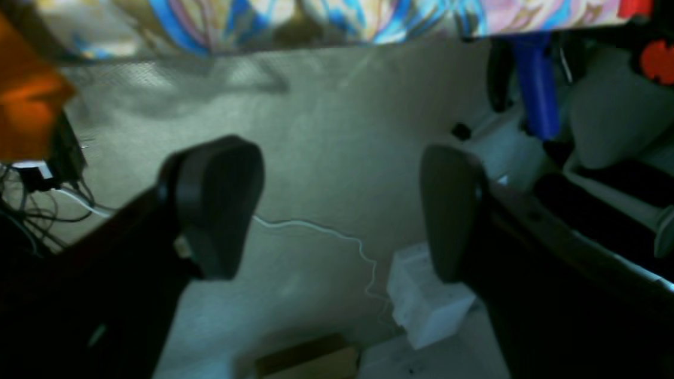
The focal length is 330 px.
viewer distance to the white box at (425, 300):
1.542 metres.
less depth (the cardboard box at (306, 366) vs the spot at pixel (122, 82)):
The spot at pixel (122, 82).
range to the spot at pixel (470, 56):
1.103 metres.
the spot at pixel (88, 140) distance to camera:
0.774 metres.
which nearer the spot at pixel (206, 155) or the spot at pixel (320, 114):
The spot at pixel (206, 155).
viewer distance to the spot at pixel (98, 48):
0.089 metres.
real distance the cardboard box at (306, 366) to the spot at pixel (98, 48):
1.891 metres.
